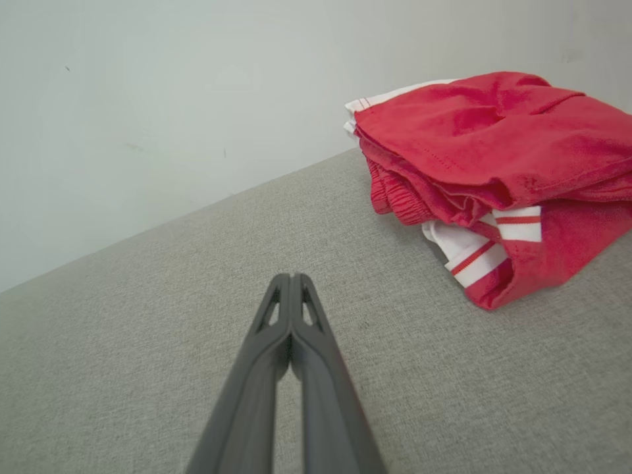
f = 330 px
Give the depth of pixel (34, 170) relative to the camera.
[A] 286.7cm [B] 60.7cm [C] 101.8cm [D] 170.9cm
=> [B] 60.7cm
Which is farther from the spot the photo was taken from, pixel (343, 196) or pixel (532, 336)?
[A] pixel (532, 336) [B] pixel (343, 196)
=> [B] pixel (343, 196)
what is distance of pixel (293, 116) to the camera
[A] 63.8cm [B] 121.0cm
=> [A] 63.8cm
